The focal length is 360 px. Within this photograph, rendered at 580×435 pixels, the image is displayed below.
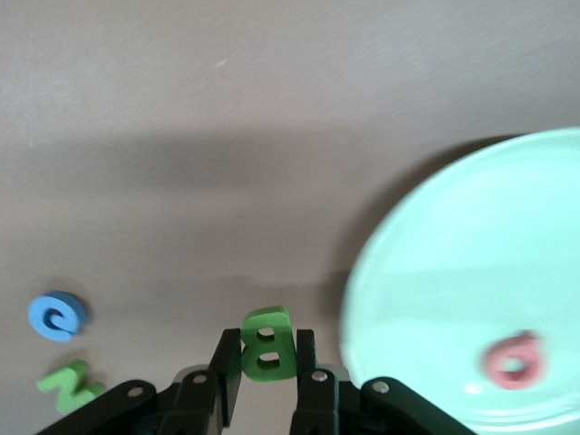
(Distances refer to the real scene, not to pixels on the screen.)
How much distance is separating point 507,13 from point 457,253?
119mm

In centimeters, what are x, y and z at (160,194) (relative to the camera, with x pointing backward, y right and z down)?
(-19.9, -7.3, -1.3)

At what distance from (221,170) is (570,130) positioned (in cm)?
16.3

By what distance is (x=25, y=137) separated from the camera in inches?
7.65

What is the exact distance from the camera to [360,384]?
193 millimetres

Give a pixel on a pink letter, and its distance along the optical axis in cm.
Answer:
(516,360), 20.8 cm

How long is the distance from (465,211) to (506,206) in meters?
0.02

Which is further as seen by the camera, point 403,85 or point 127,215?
point 127,215

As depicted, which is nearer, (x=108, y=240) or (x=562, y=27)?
(x=562, y=27)

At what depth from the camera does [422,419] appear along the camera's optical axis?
3.67 inches

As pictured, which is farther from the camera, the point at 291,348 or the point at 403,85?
the point at 403,85

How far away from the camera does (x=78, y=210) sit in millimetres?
205

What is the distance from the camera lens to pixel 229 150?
0.622ft

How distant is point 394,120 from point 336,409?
138 millimetres

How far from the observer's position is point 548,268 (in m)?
0.19

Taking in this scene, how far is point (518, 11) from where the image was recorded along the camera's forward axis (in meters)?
0.16

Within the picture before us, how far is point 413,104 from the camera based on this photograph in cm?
17.7

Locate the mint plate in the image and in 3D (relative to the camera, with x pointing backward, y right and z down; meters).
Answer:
[436,273], at (-0.197, 0.082, 0.031)

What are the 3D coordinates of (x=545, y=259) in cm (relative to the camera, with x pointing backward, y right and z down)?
(-19.2, 14.0, 2.3)
